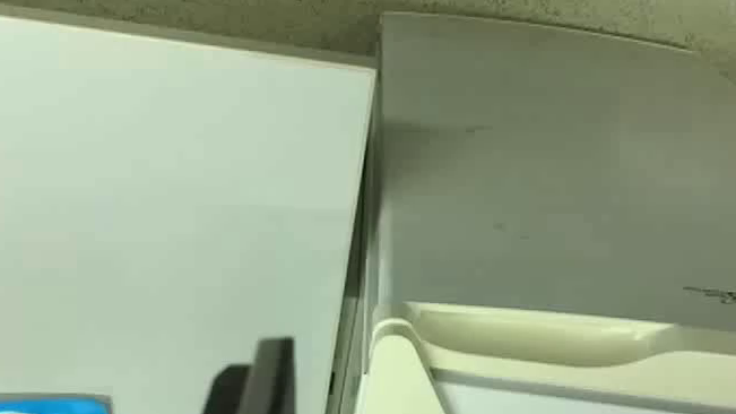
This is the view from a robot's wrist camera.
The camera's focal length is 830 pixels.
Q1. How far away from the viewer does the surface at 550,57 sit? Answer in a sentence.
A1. Seen from the camera, the surface at 550,57 lies at a depth of 113.6 cm.

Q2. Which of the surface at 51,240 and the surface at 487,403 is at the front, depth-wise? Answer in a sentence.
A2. In the comparison between the surface at 51,240 and the surface at 487,403, the closer to the camera is the surface at 487,403.

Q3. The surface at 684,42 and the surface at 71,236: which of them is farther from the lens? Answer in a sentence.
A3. Between the surface at 684,42 and the surface at 71,236, the object deeper in the scene is the surface at 684,42.

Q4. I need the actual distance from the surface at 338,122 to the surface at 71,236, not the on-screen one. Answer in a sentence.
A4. The surface at 71,236 lies at a distance from the surface at 338,122 of about 22.8 cm.

